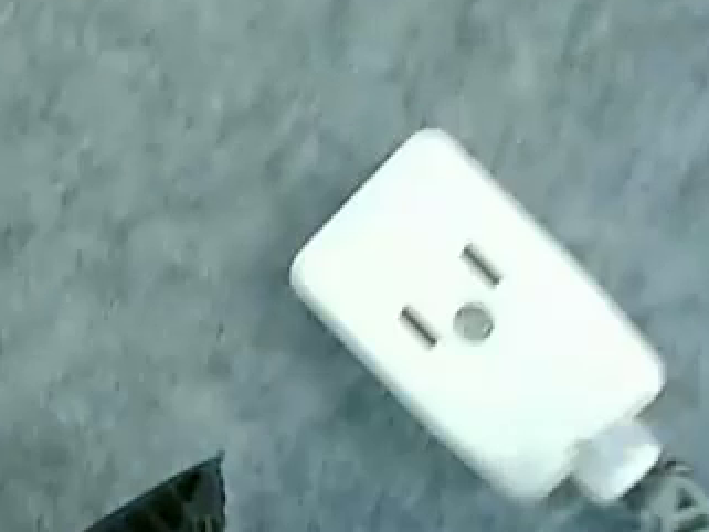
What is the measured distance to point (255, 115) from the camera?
169mm

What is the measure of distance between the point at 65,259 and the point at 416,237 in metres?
0.066

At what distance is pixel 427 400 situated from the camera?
0.143 metres

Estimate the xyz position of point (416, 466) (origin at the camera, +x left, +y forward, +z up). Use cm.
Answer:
(-1.0, 16.2, -3.3)

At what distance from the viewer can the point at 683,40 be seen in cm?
15.8

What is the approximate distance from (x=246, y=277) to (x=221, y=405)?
22mm

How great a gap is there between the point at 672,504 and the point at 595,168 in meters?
0.061

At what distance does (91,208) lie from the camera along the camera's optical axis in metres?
0.173

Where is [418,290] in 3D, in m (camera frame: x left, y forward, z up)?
(-0.009, 0.145, -0.004)

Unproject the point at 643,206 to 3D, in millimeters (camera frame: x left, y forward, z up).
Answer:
(-43, 158, 9)

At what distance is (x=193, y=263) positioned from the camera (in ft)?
0.556

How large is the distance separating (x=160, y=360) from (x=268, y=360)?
0.063ft

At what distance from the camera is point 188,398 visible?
6.63 inches

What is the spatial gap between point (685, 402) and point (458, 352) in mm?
38

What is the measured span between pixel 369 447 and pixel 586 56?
0.227 feet

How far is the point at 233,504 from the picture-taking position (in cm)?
16.6

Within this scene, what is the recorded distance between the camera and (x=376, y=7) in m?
0.166

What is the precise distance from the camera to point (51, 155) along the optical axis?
0.573 ft
